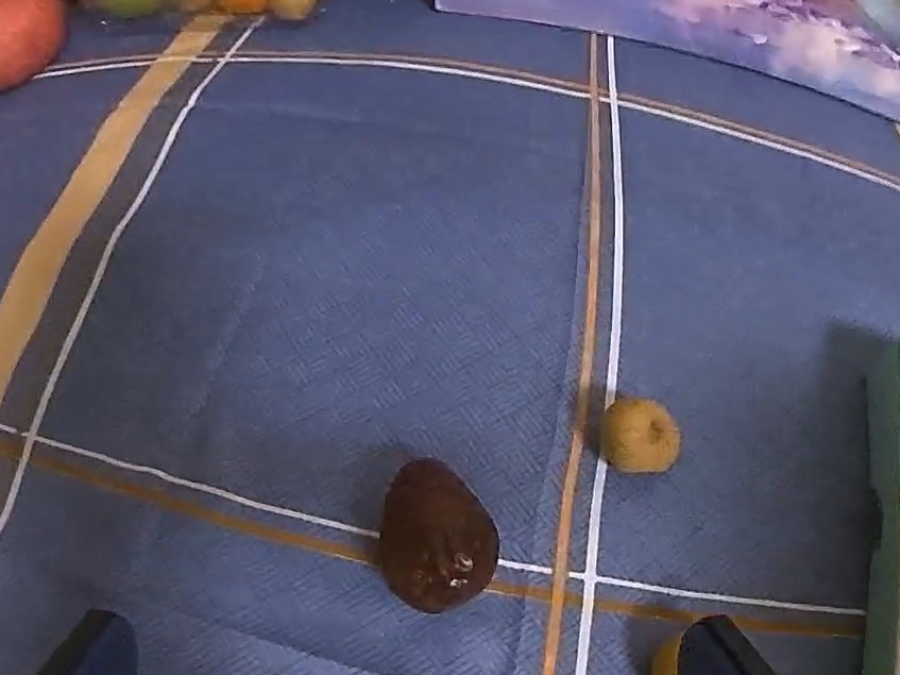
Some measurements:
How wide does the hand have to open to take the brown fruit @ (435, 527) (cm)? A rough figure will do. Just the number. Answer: 3
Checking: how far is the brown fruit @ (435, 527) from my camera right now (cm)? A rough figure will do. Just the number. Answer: 17
